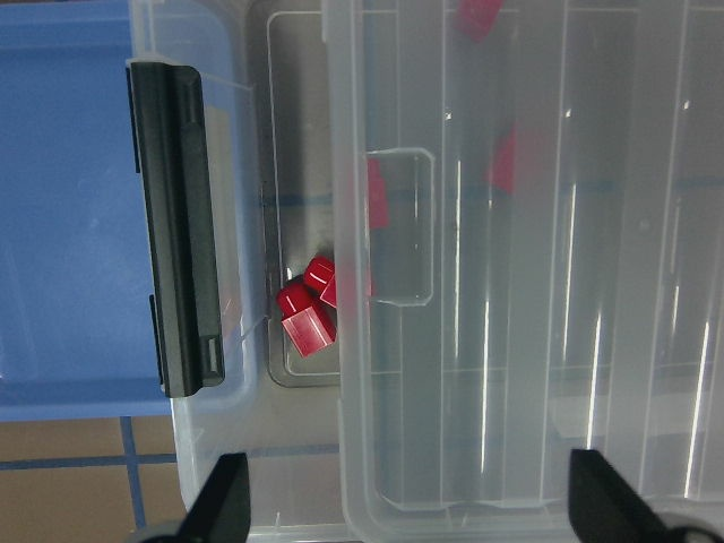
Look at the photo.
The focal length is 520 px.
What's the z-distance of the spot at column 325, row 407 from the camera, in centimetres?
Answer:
48.5 centimetres.
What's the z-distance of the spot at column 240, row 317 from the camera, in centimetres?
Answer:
37.7 centimetres.
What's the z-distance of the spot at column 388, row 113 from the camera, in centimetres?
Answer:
43.0 centimetres.
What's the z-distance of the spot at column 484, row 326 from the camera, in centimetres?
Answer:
47.3 centimetres.
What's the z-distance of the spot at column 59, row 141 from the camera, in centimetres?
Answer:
42.7 centimetres.
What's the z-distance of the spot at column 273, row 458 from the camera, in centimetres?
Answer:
49.6 centimetres.
